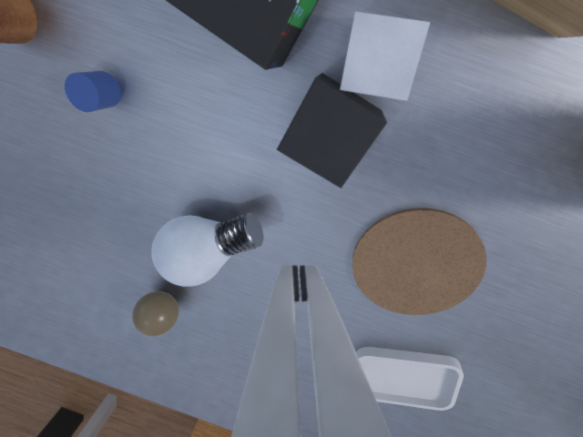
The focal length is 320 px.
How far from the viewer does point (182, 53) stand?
20.8 centimetres

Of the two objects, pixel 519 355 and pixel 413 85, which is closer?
pixel 413 85

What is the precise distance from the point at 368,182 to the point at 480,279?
11.3 centimetres

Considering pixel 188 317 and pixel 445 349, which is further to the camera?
pixel 188 317

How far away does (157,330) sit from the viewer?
0.281 meters

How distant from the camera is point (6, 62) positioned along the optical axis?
9.10 inches

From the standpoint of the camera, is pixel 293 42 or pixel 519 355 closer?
pixel 293 42

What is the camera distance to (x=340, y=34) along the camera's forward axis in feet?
0.617

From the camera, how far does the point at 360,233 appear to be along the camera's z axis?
24.5 cm

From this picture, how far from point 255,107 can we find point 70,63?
0.134 meters

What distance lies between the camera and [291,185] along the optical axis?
0.237m

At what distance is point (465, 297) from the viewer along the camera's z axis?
0.821 feet

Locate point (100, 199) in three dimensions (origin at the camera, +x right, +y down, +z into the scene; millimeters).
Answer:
(-162, -16, 273)

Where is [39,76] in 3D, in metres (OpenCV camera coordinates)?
(-0.181, -0.103, 0.232)

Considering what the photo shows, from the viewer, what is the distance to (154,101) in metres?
0.226

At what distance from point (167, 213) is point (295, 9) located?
0.603 ft

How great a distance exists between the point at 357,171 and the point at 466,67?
86 millimetres

